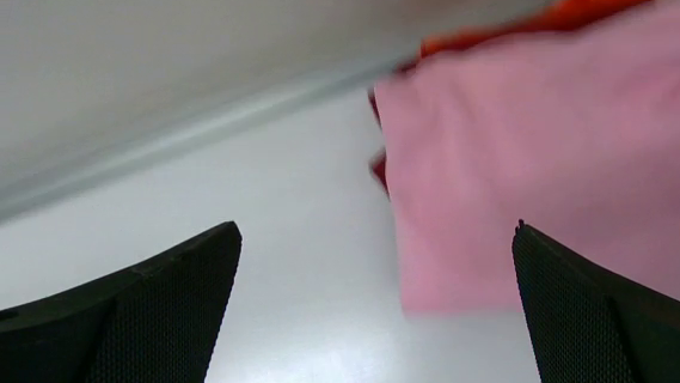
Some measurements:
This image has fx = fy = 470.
Horizontally, the cloth at pixel x=595, y=151 is offset from the gripper to the right.
Looking through the camera, the cloth at pixel x=595, y=151 is about 12.0 in away.
